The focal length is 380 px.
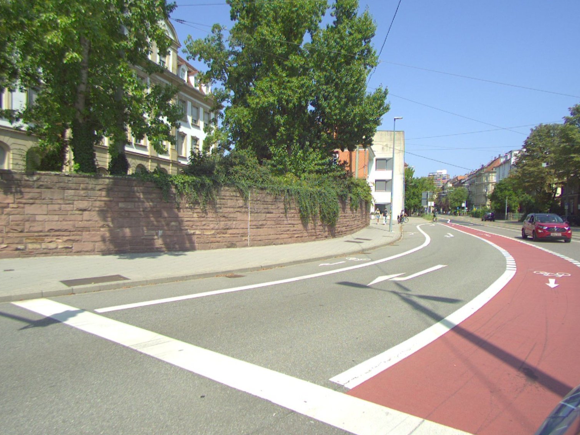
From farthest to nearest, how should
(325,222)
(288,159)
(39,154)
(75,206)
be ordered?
(288,159) → (325,222) → (39,154) → (75,206)

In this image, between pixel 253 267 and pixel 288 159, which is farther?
pixel 288 159

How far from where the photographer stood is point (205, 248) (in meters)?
13.5

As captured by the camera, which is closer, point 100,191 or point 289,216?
point 100,191

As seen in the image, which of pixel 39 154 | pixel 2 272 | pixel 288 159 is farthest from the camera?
pixel 288 159

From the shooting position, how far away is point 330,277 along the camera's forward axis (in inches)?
370

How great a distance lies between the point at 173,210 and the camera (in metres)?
12.6

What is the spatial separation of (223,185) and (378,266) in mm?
6195

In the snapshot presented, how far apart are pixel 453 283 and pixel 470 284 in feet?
1.05

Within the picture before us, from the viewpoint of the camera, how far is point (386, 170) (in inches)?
2410

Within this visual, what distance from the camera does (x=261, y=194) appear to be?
50.5ft

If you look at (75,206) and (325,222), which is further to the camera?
(325,222)

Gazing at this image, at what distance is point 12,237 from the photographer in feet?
32.6

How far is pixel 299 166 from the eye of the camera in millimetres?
25495

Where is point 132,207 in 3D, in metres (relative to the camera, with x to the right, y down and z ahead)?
(-4.99, -0.30, 11.71)

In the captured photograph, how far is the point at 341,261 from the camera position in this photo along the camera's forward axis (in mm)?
12354

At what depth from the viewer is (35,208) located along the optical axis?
10208 millimetres

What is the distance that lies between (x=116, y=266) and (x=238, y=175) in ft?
21.8

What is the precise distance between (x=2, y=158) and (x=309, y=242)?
22.3m

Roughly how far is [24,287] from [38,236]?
4.14 meters

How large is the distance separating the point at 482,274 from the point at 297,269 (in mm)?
4699

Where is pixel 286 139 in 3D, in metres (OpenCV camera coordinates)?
(-0.28, -5.10, 25.79)

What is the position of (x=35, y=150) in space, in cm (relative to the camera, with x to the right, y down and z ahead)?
(-1037, -262, 1487)
